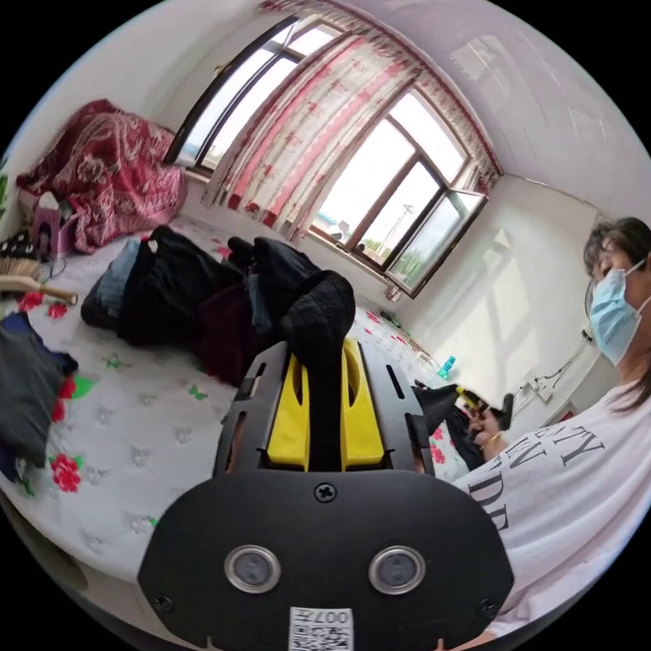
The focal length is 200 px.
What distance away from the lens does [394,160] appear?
1836 millimetres

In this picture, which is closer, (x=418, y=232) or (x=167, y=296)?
(x=167, y=296)

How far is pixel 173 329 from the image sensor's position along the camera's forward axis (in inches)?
17.98

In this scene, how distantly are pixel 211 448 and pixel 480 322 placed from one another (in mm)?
2369

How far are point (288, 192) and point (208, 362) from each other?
5.149ft

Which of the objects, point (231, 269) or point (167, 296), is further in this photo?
point (231, 269)

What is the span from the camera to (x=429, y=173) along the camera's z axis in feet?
6.488

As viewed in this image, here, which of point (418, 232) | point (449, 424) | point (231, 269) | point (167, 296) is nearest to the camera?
point (167, 296)

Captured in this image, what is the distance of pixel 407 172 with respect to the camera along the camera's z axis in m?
1.934

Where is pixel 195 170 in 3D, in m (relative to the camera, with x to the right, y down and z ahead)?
(-1.165, -1.388, 1.285)

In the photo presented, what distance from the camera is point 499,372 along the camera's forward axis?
1505mm

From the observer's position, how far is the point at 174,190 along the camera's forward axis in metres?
1.068

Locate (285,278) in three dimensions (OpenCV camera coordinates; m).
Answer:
(-0.111, -0.130, 0.549)

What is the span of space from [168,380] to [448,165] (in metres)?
3.400

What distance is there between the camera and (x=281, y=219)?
1611mm

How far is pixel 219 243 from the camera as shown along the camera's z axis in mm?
1283

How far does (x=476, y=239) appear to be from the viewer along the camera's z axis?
1.908 metres

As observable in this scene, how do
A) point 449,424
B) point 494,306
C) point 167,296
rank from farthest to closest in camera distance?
point 494,306
point 449,424
point 167,296

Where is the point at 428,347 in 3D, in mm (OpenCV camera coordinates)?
(1219, 256, 2222)

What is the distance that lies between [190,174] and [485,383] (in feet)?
10.738

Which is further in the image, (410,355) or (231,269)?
(410,355)

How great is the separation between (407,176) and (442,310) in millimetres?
1685

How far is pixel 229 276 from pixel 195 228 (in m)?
1.120
